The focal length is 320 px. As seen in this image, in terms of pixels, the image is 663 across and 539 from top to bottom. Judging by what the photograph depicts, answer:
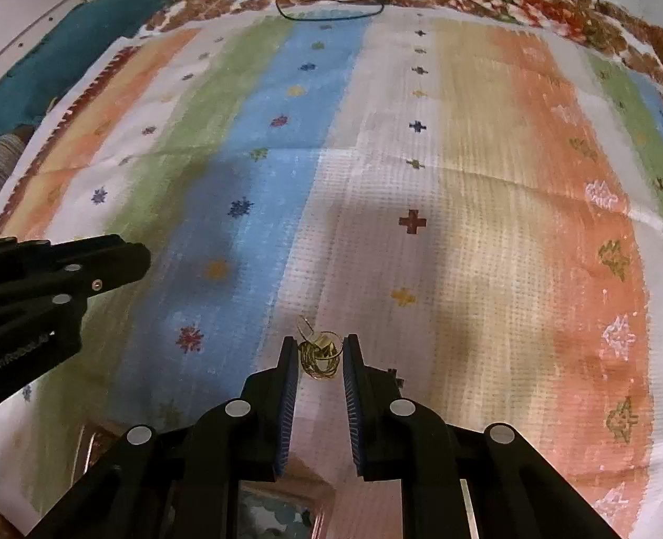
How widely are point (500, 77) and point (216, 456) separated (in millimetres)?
452

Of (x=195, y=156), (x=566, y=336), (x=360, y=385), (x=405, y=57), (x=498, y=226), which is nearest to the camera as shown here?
(x=360, y=385)

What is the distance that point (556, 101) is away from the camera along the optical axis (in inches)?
11.51

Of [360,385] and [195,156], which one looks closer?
[360,385]

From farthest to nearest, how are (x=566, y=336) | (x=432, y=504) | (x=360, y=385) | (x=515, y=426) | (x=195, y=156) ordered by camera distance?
(x=195, y=156), (x=566, y=336), (x=515, y=426), (x=360, y=385), (x=432, y=504)

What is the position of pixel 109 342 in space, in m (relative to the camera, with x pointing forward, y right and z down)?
(0.215, -0.182, 0.060)

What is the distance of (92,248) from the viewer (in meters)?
0.127

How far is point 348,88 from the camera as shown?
0.322 metres

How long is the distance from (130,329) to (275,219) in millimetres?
150

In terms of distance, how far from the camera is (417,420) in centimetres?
7.4

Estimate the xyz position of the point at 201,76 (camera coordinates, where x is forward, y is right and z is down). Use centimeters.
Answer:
(38.2, -18.7, -28.1)

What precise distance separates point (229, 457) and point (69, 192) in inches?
17.07

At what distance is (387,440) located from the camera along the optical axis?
7.1 cm

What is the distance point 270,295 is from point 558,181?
0.893 feet

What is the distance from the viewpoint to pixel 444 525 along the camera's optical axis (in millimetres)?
43

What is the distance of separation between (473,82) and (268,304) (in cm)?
33.8

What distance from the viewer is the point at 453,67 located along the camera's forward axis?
0.328 m

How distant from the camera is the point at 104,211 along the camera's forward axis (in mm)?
285

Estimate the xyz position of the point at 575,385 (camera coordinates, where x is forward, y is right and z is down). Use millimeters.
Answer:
(166, 169, 80)

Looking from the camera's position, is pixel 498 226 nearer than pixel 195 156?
Yes

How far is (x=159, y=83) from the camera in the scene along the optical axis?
399mm

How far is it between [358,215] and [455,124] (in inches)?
5.81

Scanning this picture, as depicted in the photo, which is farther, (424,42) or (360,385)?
(424,42)
